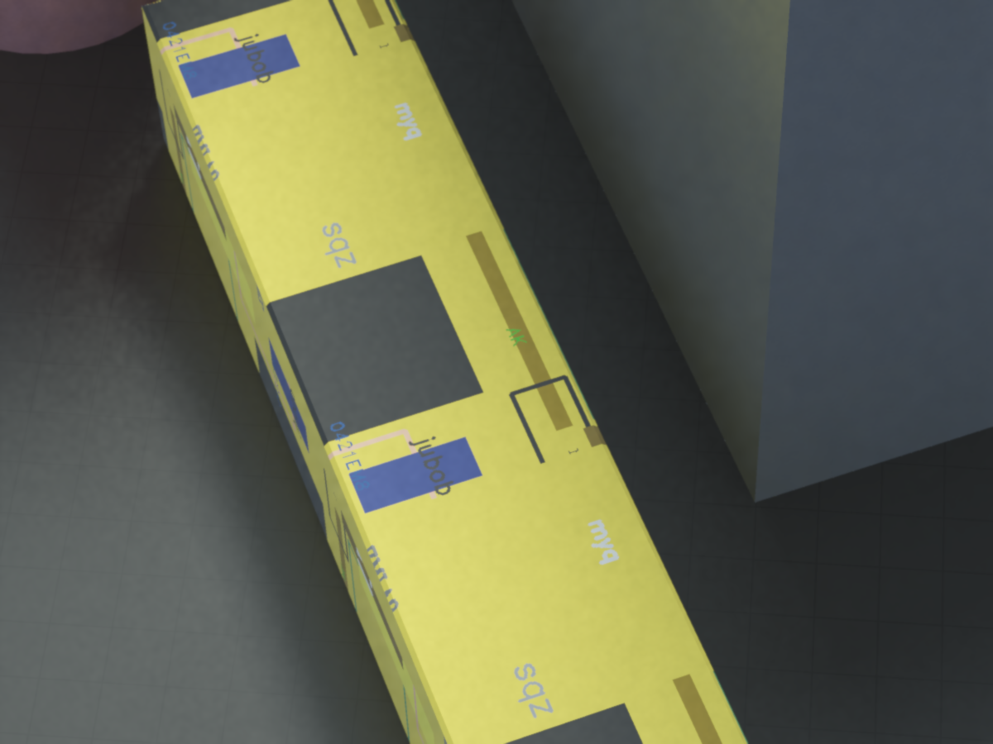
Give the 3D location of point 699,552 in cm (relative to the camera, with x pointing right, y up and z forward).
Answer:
(3.6, -3.2, 58.6)

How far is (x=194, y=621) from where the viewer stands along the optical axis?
0.580m

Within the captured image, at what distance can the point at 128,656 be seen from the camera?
22.69 inches

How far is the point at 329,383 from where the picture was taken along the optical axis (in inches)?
22.04

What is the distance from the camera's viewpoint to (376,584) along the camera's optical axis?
54.4 centimetres

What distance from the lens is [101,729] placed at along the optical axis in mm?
568

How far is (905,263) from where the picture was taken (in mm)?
548

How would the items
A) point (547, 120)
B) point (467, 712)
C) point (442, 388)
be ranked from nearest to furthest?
point (467, 712)
point (442, 388)
point (547, 120)

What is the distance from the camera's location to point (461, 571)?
53.8cm

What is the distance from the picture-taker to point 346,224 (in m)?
0.579

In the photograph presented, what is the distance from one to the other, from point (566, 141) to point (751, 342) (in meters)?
0.093

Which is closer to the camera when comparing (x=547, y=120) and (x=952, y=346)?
(x=952, y=346)

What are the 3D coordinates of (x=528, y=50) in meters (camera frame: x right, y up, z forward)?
(0.006, 0.063, 0.654)

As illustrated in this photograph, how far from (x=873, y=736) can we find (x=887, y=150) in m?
0.105

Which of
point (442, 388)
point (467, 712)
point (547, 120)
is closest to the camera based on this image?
point (467, 712)

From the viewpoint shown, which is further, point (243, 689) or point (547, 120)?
point (547, 120)

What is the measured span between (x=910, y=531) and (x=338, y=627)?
0.102 m

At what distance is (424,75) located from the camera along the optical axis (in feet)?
1.963

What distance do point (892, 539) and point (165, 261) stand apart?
0.146 m

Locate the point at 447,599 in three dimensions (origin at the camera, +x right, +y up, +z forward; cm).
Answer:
(-0.8, -3.7, 53.5)

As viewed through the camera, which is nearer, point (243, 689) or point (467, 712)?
point (467, 712)

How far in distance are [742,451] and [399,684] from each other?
0.079 meters

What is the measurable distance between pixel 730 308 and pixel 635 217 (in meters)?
0.052
